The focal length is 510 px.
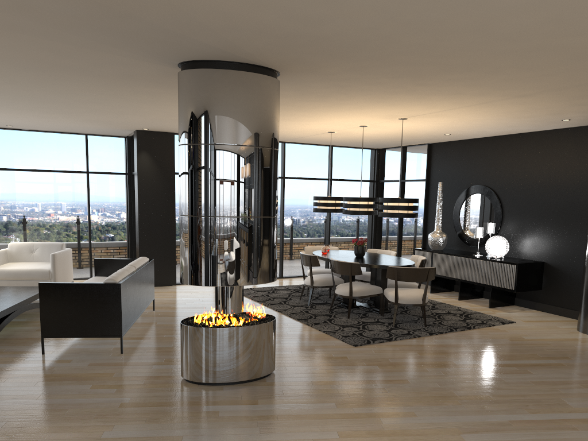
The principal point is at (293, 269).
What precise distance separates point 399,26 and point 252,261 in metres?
2.15

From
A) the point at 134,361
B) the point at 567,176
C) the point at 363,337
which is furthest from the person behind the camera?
the point at 567,176

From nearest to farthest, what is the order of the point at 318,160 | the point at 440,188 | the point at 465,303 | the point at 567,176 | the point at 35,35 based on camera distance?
the point at 35,35 → the point at 567,176 → the point at 465,303 → the point at 440,188 → the point at 318,160

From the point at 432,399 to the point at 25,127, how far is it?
26.5 ft

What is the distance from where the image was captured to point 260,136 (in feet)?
14.1

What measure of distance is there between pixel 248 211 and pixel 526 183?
5.48 meters

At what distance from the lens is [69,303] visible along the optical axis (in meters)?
5.17

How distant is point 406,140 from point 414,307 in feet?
11.0

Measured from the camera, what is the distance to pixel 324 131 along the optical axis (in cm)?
829

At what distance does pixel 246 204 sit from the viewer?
4.29 metres

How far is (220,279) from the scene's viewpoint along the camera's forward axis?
14.2ft

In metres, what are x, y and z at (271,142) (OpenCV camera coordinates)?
(-0.19, -1.09, 4.39)

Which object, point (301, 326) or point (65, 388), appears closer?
point (65, 388)

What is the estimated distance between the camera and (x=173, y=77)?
15.5 feet

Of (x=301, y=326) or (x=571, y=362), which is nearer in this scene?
(x=571, y=362)

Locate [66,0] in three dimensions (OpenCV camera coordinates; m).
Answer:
(-1.28, -1.52, 2.87)

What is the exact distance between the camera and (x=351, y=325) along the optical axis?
21.7 feet

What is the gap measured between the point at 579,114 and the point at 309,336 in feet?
14.0

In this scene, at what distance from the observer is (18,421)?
369cm

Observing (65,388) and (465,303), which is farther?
(465,303)

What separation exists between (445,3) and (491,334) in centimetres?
458

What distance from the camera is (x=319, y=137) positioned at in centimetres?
919

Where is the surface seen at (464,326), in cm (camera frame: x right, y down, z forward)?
(225, 76, 670)
